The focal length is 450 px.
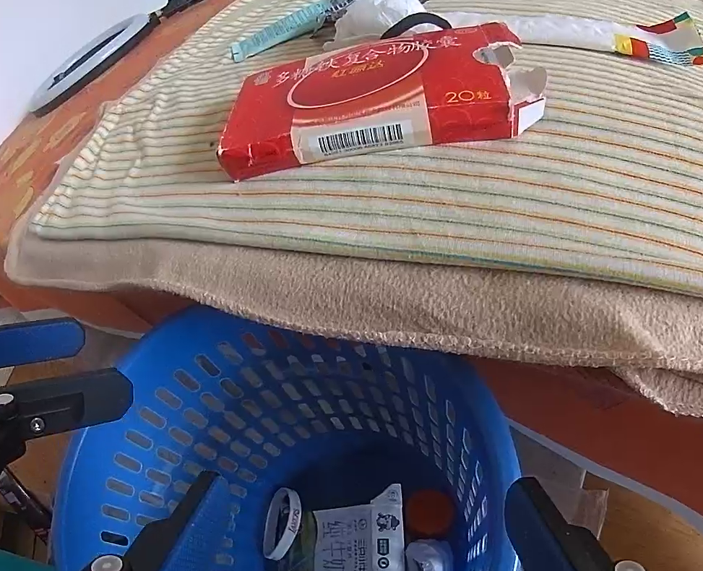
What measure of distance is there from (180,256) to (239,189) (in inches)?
1.72

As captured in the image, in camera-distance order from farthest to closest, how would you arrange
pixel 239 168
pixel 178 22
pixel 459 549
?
pixel 178 22 → pixel 459 549 → pixel 239 168

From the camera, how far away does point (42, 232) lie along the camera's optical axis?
0.252 meters

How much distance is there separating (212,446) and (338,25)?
314 millimetres

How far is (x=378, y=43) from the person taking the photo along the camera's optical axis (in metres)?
0.219

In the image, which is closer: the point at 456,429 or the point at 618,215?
the point at 618,215

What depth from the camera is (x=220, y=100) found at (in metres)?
0.270

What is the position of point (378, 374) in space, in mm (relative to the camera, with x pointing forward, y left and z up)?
(277, -17, -56)

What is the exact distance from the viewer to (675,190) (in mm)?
147

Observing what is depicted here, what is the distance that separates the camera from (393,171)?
185 mm

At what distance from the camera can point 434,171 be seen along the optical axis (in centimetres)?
18.0

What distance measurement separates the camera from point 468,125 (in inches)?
7.00

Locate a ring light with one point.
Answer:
[86, 66]

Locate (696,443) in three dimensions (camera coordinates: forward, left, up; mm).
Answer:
(160, -171, -70)

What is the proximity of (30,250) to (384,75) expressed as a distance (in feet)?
0.868

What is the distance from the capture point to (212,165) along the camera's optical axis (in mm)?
230

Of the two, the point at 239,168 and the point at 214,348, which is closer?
the point at 239,168

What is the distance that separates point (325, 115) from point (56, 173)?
279mm
